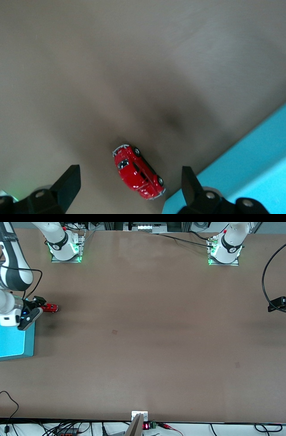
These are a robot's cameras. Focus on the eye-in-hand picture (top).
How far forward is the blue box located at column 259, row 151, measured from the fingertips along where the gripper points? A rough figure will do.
Approximately 5 cm
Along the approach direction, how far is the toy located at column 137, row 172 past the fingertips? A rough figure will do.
Approximately 12 cm
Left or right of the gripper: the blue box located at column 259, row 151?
Right
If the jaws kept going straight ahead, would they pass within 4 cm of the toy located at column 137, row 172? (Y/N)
N
